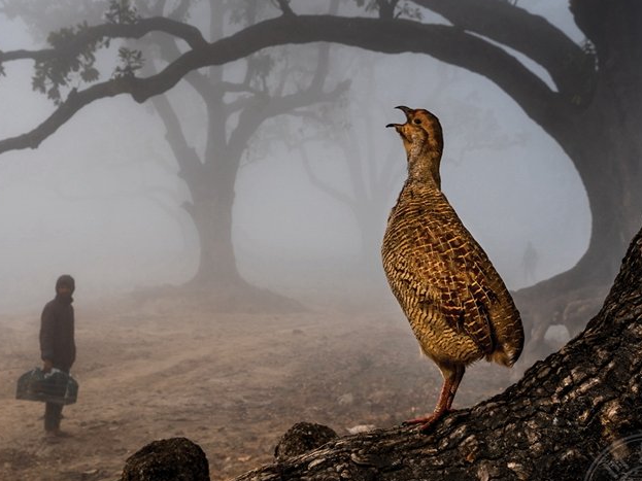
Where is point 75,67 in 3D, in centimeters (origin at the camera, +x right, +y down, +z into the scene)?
(-625, -440, 1324)

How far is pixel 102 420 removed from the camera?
8650 mm

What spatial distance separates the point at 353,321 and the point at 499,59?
10.2 meters

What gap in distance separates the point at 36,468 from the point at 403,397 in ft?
20.6

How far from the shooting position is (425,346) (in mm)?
2021

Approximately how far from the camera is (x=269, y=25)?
12.4 metres

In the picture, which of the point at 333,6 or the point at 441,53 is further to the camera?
the point at 333,6

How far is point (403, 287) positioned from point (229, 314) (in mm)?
18870

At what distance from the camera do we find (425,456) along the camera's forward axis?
1908mm

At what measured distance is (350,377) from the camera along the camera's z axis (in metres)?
11.4

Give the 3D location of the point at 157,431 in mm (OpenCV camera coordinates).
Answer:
(-2633, 3067, 8280)

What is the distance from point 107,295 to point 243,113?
13217 millimetres

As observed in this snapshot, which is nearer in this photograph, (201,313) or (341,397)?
(341,397)

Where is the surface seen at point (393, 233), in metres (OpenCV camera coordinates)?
(0.27, -0.02, 2.12)

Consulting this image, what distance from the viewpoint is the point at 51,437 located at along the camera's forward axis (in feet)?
25.2

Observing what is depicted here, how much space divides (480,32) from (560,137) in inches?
124

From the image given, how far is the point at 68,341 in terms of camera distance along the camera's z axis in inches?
314

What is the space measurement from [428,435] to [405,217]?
809mm

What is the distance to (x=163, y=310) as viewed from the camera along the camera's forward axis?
69.3 feet

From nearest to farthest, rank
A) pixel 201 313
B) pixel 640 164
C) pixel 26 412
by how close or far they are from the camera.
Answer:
1. pixel 26 412
2. pixel 640 164
3. pixel 201 313

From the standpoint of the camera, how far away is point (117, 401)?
388 inches

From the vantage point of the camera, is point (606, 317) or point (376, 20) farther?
point (376, 20)

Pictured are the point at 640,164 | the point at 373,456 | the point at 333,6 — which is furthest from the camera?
the point at 333,6
